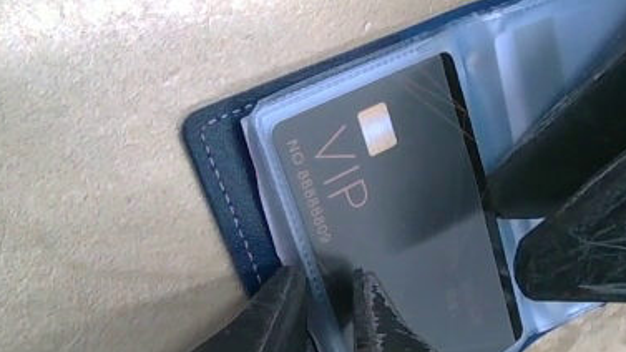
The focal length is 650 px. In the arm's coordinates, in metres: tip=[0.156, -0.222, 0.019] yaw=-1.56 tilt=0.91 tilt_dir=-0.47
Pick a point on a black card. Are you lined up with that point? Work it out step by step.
Black card: pixel (379, 161)
Going straight down, the gripper lands at: (321, 281)
Gap right in the image ≈ 0.015 m
Gap up in the image ≈ 0.028 m
Image right, in the arm's axes = (cos(yaw), sin(yaw)) = (cos(-1.56), sin(-1.56)) = (0.011, -1.000)
Image up, in the arm's axes = (-sin(yaw), cos(yaw)) = (1.000, 0.011)
Move = gap right × image right + gap up × image up = 0.015 × (0.011, -1.000) + 0.028 × (1.000, 0.011) = (0.028, -0.015) m
New position = tip + move = (0.156, -0.222) + (0.028, -0.015) = (0.184, -0.237) m
Distance to move = √(0.028² + (-0.015)²) = 0.032 m
Lined up (within 0.02 m)? 0.032 ≥ 0.02, so no
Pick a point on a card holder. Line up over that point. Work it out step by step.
Card holder: pixel (523, 45)
Going straight down, the gripper lands at: (321, 281)
Gap right in the image ≈ 0.061 m
Gap up in the image ≈ 0.058 m
Image right, in the arm's axes = (cos(yaw), sin(yaw)) = (cos(-1.56), sin(-1.56)) = (0.011, -1.000)
Image up, in the arm's axes = (-sin(yaw), cos(yaw)) = (1.000, 0.011)
Move = gap right × image right + gap up × image up = 0.061 × (0.011, -1.000) + 0.058 × (1.000, 0.011) = (0.059, -0.060) m
New position = tip + move = (0.156, -0.222) + (0.059, -0.060) = (0.215, -0.282) m
Distance to move = √(0.059² + (-0.060)²) = 0.084 m
Lined up before the move (within 0.02 m)? 0.084 ≥ 0.02, so no
